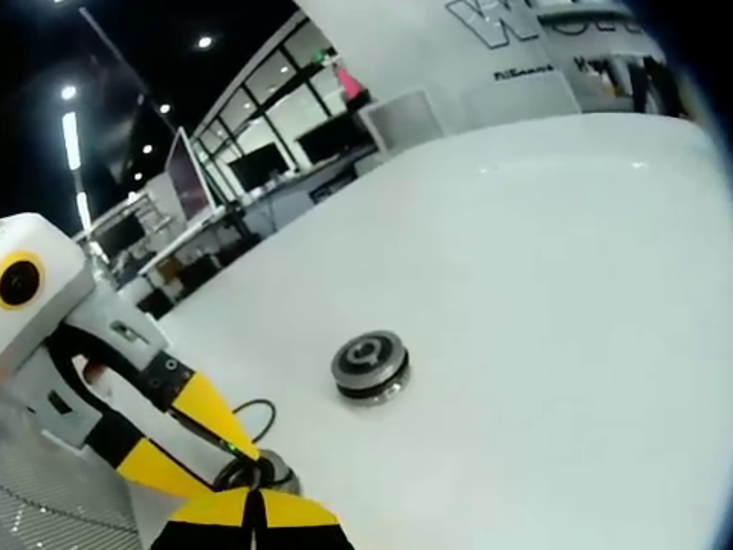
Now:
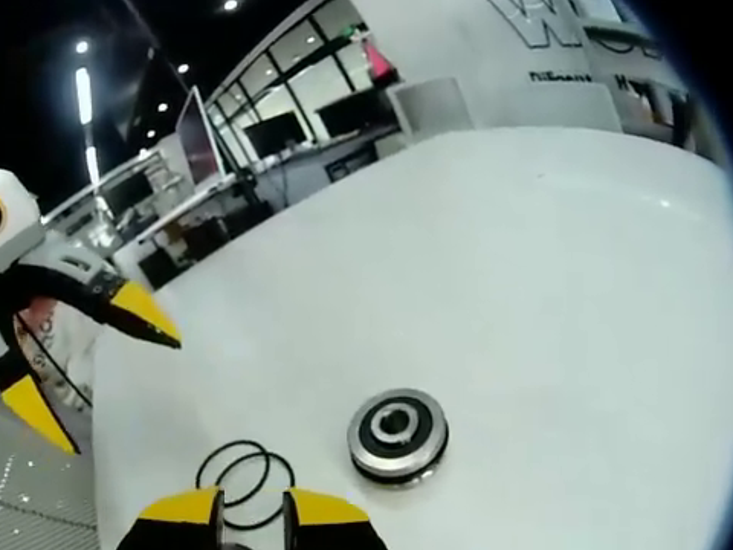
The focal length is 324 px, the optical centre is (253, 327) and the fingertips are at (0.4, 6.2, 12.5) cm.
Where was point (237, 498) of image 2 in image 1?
[254, 437]
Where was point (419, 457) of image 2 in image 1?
[384, 369]
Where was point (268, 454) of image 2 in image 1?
[272, 404]
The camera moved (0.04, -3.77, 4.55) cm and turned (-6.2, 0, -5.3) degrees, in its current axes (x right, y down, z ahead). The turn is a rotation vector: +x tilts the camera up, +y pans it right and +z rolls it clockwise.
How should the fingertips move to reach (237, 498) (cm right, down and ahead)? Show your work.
In image 1: (254, 437)
Lens distortion: too large to triangulate
Depth by eye ≈ 14.5 cm
Right of the camera ≈ -0.8 cm
Down from the camera ≈ 8.5 cm
Offset = (right, down, depth) - fingertips = (-0.8, 8.5, 14.5) - (0.4, 6.2, 12.5) = (-1.2, 2.3, 2.0) cm
Between the fingers? no
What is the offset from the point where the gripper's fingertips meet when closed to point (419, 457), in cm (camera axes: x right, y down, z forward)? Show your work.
In image 1: (384, 369)
Lens distortion: too large to triangulate
Depth by eye ≈ 10.1 cm
Right of the camera ≈ 6.1 cm
Down from the camera ≈ 4.8 cm
Offset = (right, down, depth) - fingertips = (6.1, 4.8, 10.1) - (0.4, 6.2, 12.5) = (5.7, -1.4, -2.4) cm
Between the fingers? no
